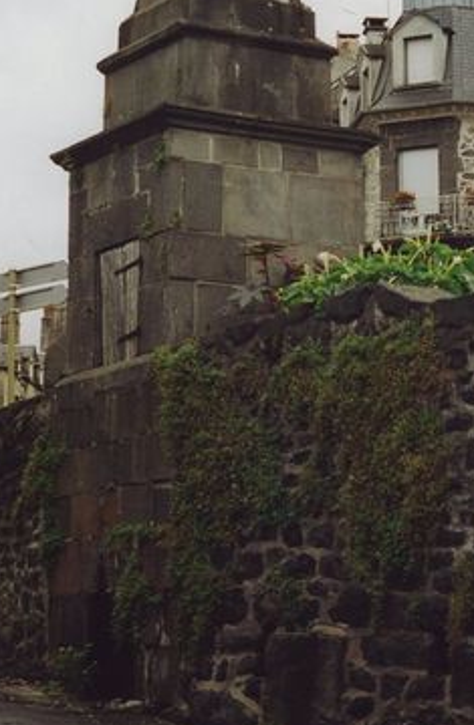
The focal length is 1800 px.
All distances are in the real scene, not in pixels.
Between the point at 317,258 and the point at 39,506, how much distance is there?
3030 millimetres

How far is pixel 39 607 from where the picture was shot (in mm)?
13683

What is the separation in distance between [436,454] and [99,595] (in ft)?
13.5

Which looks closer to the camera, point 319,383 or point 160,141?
point 319,383

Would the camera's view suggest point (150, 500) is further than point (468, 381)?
Yes

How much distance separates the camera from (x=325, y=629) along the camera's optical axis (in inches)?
387

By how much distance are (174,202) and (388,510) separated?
389cm

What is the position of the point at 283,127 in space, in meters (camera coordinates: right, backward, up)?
(0.33, -12.90, 1.69)

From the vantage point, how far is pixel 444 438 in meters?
9.00

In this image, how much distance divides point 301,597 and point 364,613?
0.64 meters

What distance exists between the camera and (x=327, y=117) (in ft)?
43.6

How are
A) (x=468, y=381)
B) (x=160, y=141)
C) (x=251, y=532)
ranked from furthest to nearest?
(x=160, y=141)
(x=251, y=532)
(x=468, y=381)

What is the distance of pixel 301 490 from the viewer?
399 inches

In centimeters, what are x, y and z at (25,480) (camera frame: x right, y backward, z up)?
(-161, -1386, -89)

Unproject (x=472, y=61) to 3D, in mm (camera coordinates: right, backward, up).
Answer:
(6432, -48441, 8209)

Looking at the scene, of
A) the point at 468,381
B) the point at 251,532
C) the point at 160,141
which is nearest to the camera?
the point at 468,381

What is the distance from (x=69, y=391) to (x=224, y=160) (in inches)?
82.1

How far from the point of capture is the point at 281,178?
12912 mm

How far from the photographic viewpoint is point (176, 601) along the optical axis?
11285 mm

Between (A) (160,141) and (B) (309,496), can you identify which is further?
(A) (160,141)

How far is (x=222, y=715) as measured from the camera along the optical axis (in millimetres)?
10681

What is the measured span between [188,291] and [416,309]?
3329 mm

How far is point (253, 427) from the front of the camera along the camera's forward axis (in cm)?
1062
